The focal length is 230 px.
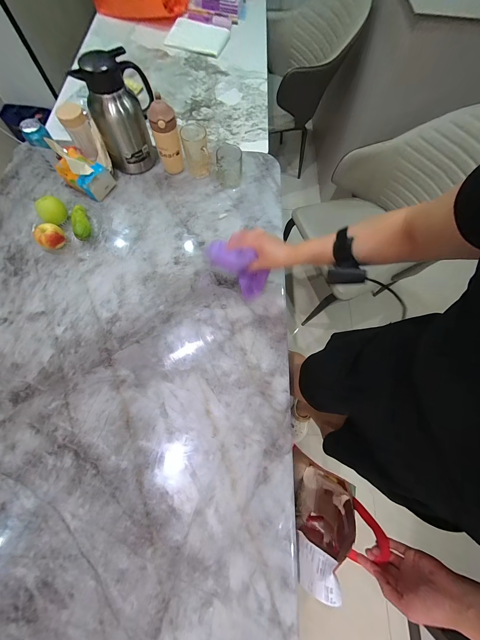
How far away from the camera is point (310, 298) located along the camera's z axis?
150.7 centimetres

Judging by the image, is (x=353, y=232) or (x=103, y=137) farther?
(x=103, y=137)

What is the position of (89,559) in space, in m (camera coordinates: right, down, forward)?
(-0.292, 0.466, 0.453)

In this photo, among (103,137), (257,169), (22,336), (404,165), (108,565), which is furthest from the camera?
(404,165)

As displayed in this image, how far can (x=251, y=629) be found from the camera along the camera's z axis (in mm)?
431

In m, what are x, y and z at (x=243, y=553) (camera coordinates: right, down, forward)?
(0.007, 0.467, 0.465)

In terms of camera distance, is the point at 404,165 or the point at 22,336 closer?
the point at 22,336

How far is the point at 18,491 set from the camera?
48.3 cm

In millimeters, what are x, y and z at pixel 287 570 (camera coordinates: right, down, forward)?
(95, 497, 462)

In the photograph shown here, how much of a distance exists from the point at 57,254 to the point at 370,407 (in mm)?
872

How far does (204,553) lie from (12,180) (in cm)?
115.7

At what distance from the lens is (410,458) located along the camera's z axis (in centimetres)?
38.6

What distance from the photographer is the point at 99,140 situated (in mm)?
692

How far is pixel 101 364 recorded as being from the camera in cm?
57.2

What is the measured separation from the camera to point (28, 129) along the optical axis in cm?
66.8

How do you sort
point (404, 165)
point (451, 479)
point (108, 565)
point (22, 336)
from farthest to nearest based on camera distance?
point (404, 165)
point (22, 336)
point (108, 565)
point (451, 479)

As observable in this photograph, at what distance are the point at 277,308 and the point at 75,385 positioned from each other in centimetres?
53.7

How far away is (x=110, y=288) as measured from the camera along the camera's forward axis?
0.637 meters

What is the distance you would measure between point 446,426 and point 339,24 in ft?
6.649

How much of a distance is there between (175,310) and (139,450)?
337 mm

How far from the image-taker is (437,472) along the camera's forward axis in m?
0.362

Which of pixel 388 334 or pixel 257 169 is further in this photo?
pixel 257 169

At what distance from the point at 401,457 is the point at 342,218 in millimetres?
1160
